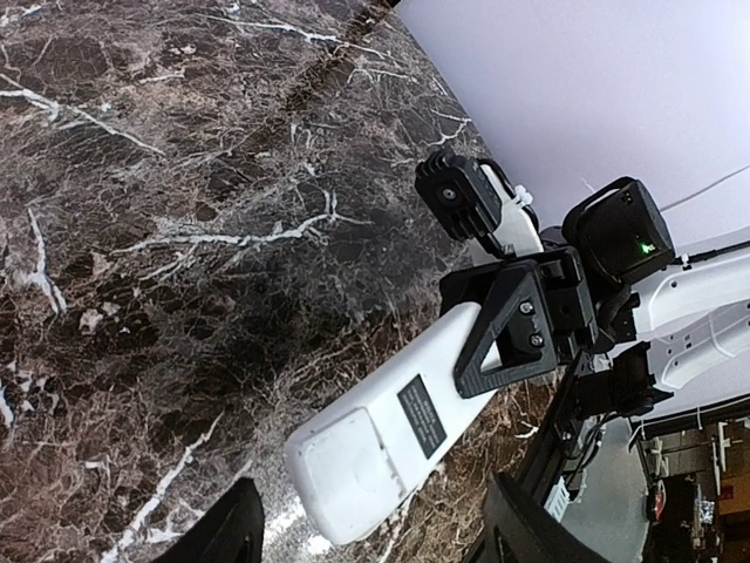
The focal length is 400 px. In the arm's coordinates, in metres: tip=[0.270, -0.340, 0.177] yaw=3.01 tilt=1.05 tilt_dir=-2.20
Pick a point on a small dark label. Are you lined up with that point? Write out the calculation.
Small dark label: pixel (417, 405)
Spot straight below the gripper: (197, 470)
Offset right in the picture ≈ 0.057 m
Offset up in the picture ≈ 0.033 m
Picture right, in the arm's axes = (cos(yaw), sin(yaw)) = (cos(3.01), sin(3.01)) = (-0.991, 0.131)
Picture up, in the arm's axes = (-sin(yaw), cos(yaw)) = (-0.131, -0.991)
Move = offset right × picture right + offset up × picture up = 0.057 × (-0.991, 0.131) + 0.033 × (-0.131, -0.991) = (-0.061, -0.025) m
Target = tip + move = (0.270, -0.340) + (-0.061, -0.025) = (0.209, -0.365) m
Distance to move = √((-0.061)² + (-0.025)²) = 0.066 m
Lined up (within 0.02 m)? 0.066 ≥ 0.02, so no
